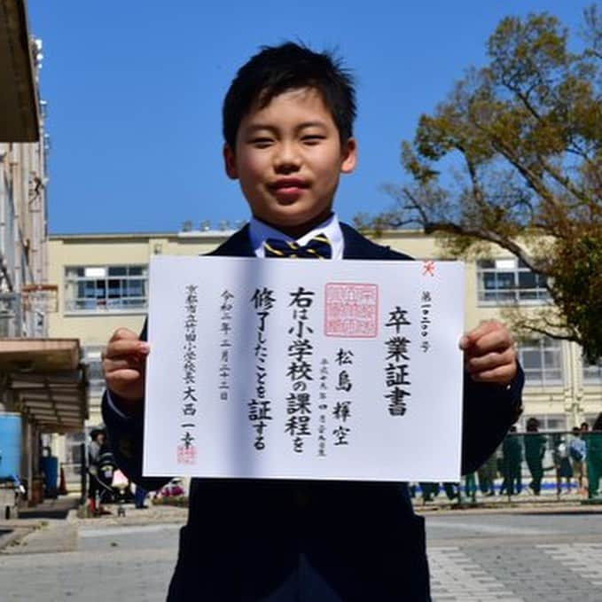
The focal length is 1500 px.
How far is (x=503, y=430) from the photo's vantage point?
314 centimetres

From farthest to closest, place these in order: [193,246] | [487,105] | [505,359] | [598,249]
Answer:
[193,246] → [487,105] → [598,249] → [505,359]

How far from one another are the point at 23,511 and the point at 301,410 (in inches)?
1137

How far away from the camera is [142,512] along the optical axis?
26359 millimetres

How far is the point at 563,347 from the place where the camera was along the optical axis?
60.6 meters

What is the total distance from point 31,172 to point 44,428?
367 inches

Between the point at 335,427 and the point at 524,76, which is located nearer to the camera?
the point at 335,427

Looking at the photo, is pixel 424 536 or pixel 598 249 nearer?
pixel 424 536

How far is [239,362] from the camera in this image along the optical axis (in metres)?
3.12

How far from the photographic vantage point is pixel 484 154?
35.4 meters

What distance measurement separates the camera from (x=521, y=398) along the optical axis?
10.2 ft

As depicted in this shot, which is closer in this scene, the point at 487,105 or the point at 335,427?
the point at 335,427

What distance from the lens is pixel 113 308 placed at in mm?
62719

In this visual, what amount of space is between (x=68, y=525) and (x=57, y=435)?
44.1 m

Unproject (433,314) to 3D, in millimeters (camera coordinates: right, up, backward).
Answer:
(276, -28, -3137)

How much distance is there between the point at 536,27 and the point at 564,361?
27318 millimetres

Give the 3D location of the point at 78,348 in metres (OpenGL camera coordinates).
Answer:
(-4.01, -0.86, -27.03)

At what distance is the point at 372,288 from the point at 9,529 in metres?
17.3

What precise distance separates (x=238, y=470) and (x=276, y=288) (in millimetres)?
382

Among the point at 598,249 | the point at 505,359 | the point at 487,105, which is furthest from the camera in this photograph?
the point at 487,105

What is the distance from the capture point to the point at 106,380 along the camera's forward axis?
121 inches

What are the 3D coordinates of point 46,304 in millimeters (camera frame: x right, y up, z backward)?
(-6964, -97, -41094)

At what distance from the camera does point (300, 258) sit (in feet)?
10.3
